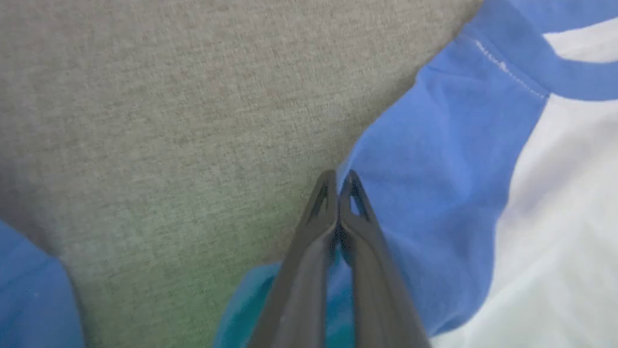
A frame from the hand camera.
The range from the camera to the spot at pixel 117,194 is 9.8 cm.
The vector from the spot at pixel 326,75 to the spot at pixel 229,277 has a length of 8.0 cm.
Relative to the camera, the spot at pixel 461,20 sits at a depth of 11.3 cm.
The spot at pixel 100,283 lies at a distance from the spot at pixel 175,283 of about 2.4 cm.
